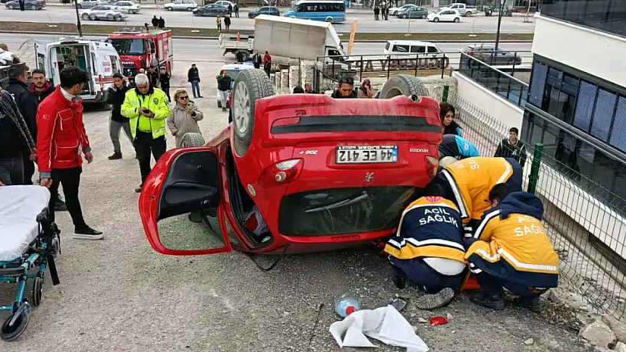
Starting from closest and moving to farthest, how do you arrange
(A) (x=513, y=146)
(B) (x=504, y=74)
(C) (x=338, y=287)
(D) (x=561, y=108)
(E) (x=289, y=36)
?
(C) (x=338, y=287)
(A) (x=513, y=146)
(D) (x=561, y=108)
(B) (x=504, y=74)
(E) (x=289, y=36)

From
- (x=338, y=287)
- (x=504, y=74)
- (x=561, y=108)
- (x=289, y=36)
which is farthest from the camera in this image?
(x=289, y=36)

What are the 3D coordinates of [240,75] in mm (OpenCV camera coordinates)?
(-647, -901, 4676)

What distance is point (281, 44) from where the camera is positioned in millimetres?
25178

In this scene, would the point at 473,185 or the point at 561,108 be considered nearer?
the point at 473,185

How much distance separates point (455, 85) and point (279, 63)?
33.0 ft

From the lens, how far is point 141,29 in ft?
75.6

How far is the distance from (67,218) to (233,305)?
3.40 m

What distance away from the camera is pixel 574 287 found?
569 centimetres

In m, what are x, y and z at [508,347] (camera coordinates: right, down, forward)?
(1.59, 1.39, 4.32)

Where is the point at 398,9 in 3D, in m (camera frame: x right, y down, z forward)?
(8.96, -17.45, 54.91)

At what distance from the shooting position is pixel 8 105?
236 inches

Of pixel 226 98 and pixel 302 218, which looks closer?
pixel 302 218

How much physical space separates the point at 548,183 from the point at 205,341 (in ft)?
26.7

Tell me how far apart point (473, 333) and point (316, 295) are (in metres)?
1.45

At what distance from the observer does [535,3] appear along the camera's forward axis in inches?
2769

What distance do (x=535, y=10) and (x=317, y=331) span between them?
73.1 meters

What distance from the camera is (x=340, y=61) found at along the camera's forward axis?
2122 cm

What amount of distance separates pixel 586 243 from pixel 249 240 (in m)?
6.90

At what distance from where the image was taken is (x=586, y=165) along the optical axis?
10.6 meters

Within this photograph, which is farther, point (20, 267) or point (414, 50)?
point (414, 50)

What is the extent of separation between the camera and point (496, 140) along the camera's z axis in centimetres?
1020

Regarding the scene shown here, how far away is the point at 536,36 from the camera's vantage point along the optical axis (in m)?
12.3
